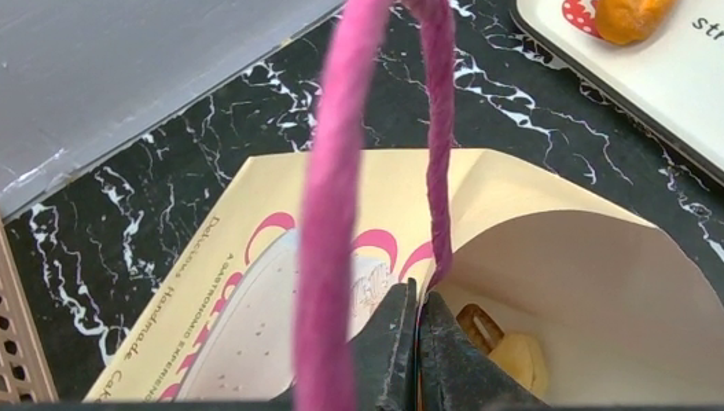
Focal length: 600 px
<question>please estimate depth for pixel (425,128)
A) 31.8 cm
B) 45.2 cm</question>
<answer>B)</answer>
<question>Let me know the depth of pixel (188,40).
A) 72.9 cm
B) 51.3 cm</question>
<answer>B)</answer>
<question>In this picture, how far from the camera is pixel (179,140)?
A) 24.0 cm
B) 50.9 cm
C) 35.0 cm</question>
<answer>B)</answer>
